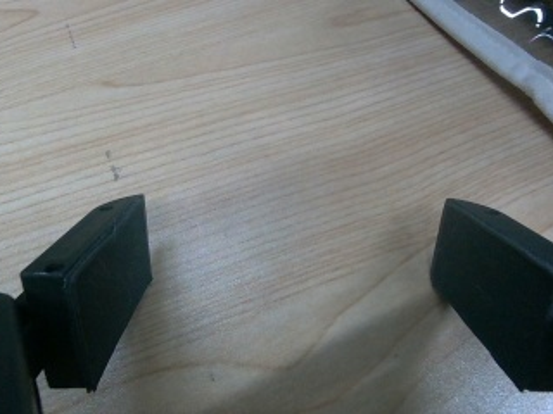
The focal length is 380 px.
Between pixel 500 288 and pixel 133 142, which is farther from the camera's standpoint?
pixel 133 142

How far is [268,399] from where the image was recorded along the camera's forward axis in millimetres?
89

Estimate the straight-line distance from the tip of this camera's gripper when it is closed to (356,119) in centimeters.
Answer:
4.6

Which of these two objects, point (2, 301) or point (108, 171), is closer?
point (2, 301)

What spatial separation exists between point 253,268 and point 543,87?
111 millimetres

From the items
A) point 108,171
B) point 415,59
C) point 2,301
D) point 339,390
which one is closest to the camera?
point 2,301

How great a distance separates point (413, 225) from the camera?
11.2 cm

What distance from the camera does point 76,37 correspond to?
0.141 m

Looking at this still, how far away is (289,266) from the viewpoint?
104 mm

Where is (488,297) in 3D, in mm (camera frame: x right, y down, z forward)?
(42, 18, 76)

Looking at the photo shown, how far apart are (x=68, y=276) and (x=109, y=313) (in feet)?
0.051

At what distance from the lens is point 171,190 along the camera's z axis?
0.113 metres

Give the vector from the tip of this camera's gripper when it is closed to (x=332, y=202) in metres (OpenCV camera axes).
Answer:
(0.013, -0.009, 0.000)

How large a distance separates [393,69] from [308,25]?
38mm

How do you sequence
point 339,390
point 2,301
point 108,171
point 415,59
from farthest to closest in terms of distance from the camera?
point 415,59 → point 108,171 → point 339,390 → point 2,301

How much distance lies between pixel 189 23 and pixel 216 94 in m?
0.039

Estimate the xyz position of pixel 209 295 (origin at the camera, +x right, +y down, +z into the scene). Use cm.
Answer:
(-1.8, 2.4, 9.9)

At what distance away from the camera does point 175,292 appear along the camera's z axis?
9.9 centimetres

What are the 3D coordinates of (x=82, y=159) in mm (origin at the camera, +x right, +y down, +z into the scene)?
(-62, -15, 116)

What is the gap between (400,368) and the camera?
9.4 cm

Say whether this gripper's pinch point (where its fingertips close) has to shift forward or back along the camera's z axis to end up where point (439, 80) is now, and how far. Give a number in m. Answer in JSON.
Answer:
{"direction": "forward", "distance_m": 0.026}

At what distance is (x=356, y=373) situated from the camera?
3.65 inches

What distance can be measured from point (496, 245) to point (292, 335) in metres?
0.051

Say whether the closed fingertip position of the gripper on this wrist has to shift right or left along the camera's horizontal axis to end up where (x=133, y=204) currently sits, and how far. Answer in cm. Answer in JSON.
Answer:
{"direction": "left", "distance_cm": 3.6}

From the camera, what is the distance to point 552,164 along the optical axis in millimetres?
125

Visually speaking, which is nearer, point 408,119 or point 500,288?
point 500,288
